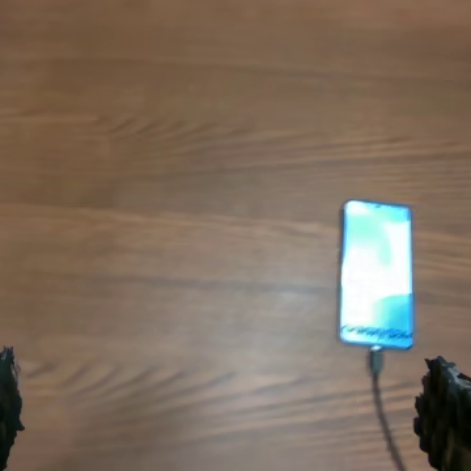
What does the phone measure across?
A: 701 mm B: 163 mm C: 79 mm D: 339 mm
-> C
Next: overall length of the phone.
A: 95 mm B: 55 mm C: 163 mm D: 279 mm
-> C
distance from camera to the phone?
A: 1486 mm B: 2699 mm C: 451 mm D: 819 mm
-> C
